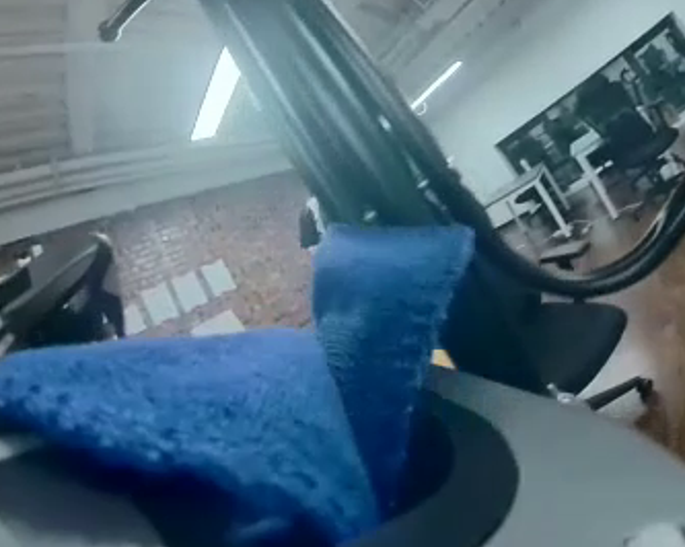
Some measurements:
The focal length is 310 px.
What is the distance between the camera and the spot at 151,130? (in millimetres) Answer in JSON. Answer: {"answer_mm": 2397}
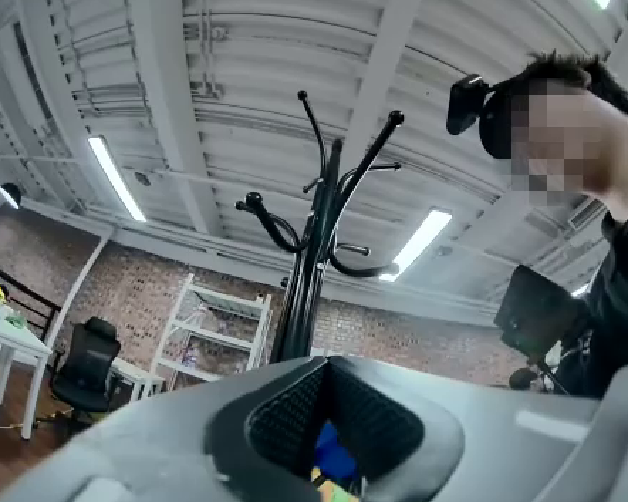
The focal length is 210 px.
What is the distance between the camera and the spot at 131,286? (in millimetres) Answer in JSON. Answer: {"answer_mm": 2705}
